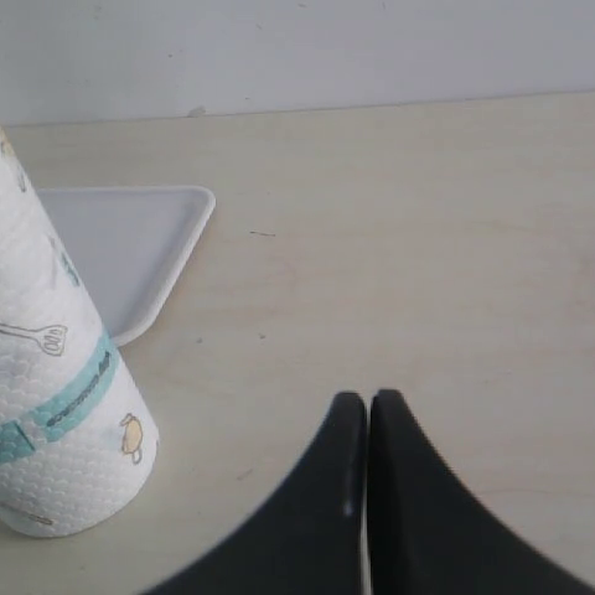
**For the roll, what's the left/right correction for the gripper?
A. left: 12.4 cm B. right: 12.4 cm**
A.

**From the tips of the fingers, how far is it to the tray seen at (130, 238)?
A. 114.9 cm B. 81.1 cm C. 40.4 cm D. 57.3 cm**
C.

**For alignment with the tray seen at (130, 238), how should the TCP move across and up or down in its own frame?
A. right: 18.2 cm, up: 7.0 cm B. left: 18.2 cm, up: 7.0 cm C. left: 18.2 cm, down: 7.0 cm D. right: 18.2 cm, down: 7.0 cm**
C.

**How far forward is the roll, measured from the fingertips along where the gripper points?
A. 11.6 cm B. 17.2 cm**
A.

